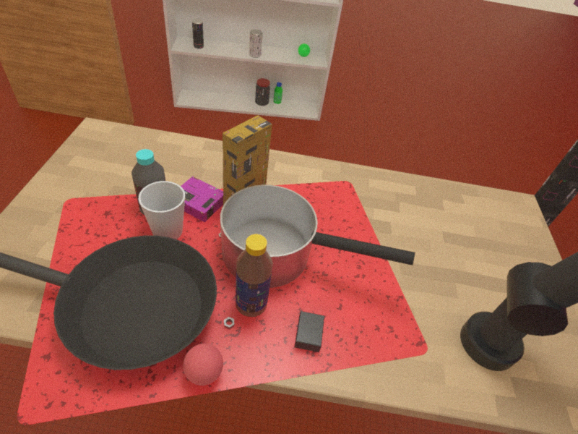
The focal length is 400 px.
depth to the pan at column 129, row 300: 66.1cm.
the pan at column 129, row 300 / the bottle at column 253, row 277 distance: 22.9cm.
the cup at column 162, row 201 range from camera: 75.6cm.
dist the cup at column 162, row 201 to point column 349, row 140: 164.2cm.
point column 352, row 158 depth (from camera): 213.1cm.
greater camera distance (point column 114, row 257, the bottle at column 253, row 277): Point column 114, row 257.
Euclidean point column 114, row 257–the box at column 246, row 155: 28.8cm.
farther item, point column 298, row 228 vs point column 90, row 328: Point column 298, row 228.
